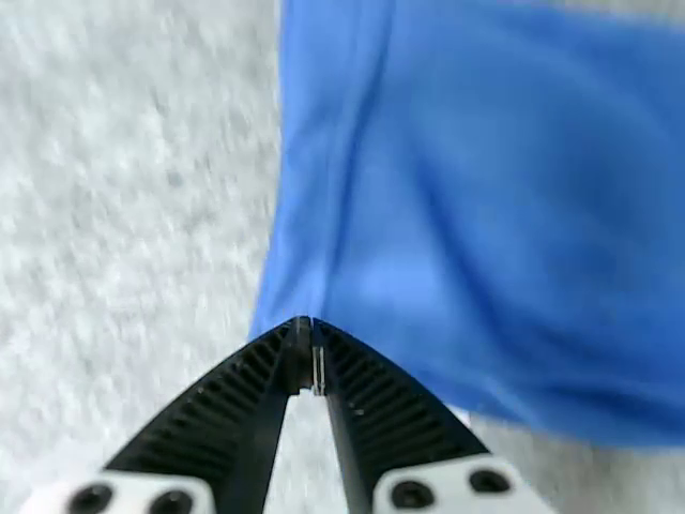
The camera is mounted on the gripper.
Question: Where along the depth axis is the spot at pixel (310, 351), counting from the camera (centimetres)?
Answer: 12.1 cm.

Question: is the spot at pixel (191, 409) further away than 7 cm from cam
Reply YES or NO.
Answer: YES.

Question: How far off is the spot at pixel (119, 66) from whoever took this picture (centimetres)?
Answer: 12.7 cm.

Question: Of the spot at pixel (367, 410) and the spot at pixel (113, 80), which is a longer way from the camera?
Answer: The spot at pixel (113, 80).

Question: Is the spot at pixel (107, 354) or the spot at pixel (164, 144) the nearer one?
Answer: The spot at pixel (164, 144).

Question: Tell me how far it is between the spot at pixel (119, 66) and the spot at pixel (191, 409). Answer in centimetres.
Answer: 8.9 cm.

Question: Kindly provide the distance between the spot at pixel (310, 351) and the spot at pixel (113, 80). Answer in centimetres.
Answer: 8.7 cm.

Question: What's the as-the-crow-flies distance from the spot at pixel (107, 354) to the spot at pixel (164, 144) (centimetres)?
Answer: 8.0 cm.

